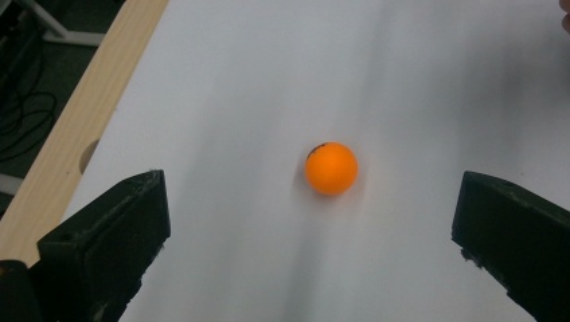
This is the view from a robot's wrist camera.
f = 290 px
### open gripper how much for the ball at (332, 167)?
3.9cm

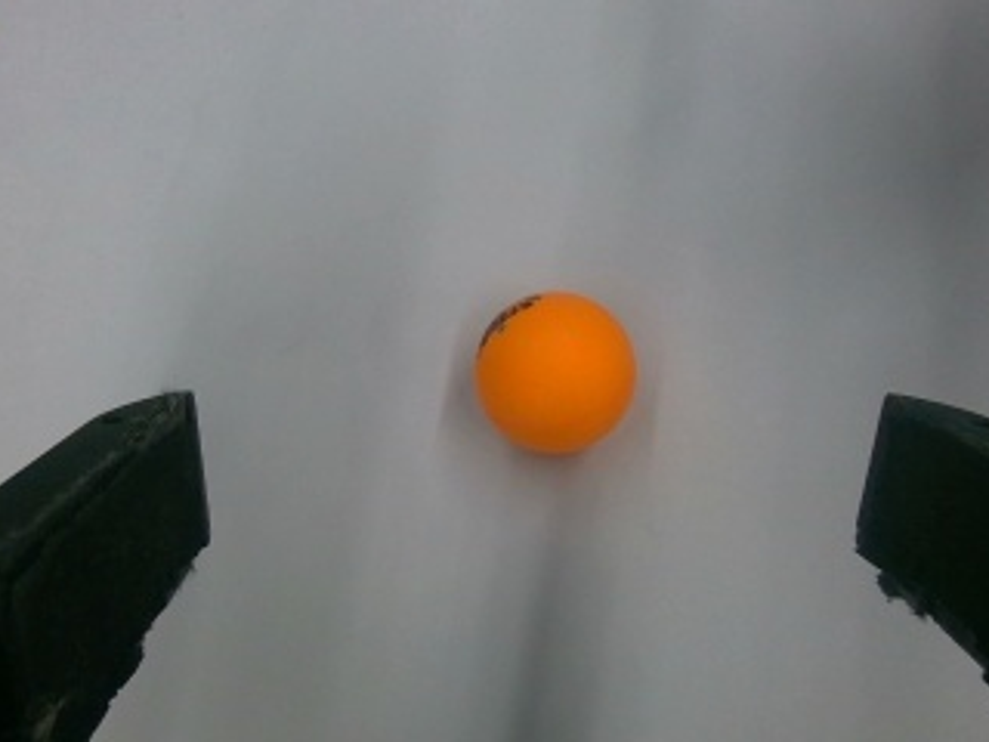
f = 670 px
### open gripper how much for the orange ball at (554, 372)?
3.8cm

